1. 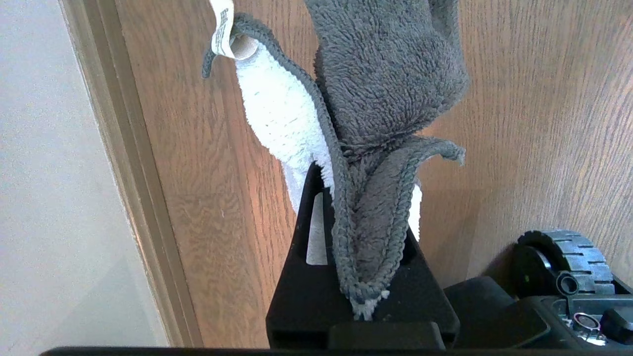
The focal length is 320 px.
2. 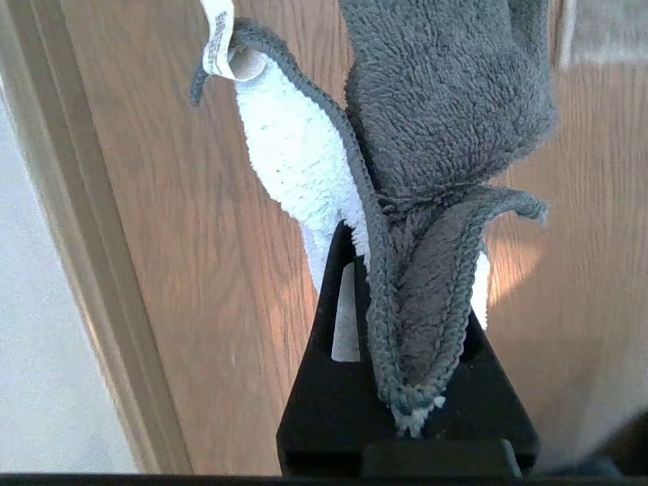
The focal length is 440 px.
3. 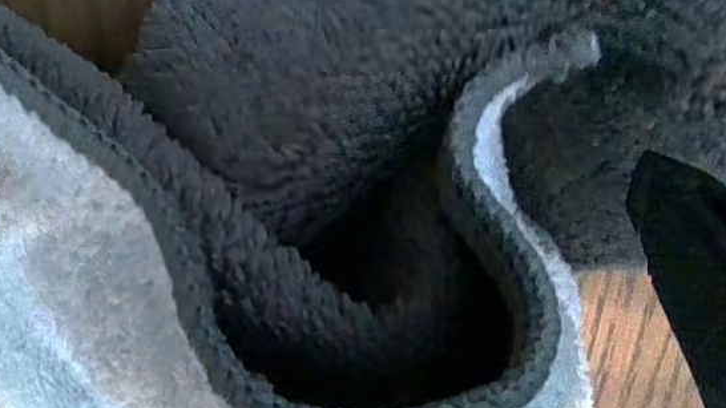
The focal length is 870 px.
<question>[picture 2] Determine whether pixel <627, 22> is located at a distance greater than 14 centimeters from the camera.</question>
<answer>Yes.</answer>
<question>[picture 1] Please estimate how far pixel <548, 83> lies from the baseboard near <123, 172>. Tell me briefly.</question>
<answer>About 58.1 centimeters, straight-line.</answer>
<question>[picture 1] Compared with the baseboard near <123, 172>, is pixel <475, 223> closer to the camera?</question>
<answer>No.</answer>
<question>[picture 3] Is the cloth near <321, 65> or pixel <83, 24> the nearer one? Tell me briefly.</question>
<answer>Looks like the cloth near <321, 65>.</answer>
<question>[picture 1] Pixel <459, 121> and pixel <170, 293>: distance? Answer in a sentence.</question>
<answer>It's about 52.7 centimeters.</answer>
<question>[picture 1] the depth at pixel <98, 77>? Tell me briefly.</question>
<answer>Maybe 37.4 centimeters.</answer>
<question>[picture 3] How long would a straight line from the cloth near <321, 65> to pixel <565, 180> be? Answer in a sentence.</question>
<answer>I get 4.5 centimeters.</answer>
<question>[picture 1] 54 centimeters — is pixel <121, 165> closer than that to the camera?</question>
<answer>Yes.</answer>
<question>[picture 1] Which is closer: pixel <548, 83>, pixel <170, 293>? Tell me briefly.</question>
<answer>Closer: pixel <548, 83></answer>
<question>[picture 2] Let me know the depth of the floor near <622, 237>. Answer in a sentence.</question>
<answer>The camera is 40.6 centimeters from the floor near <622, 237>.</answer>
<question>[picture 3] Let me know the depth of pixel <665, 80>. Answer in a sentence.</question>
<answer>That's 12.6 centimeters.</answer>
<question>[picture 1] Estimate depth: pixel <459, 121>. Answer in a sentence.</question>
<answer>That's 45.6 centimeters.</answer>
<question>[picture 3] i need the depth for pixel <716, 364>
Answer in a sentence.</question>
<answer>I'd say 10.7 centimeters.</answer>
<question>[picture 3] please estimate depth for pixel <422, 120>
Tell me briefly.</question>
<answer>Estimated at 12.2 centimeters.</answer>
